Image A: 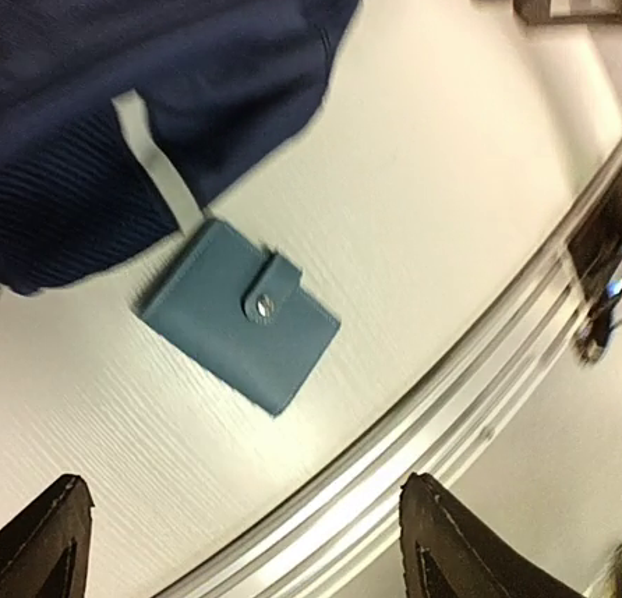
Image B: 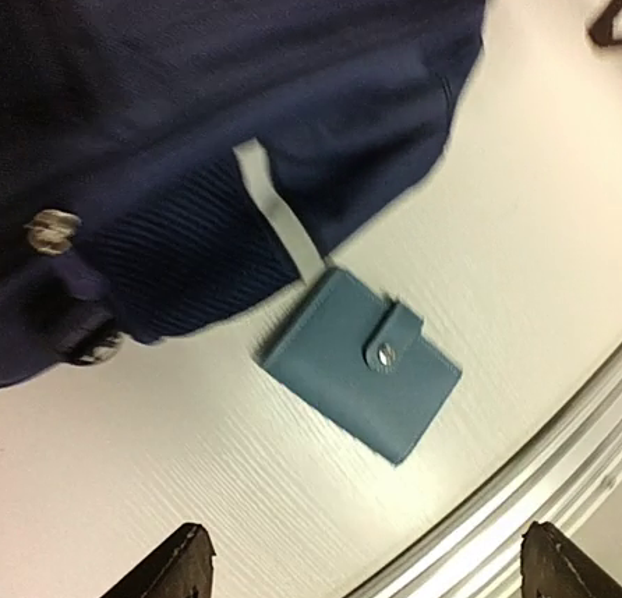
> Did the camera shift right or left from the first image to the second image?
Left
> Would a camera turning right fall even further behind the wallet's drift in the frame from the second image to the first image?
Yes
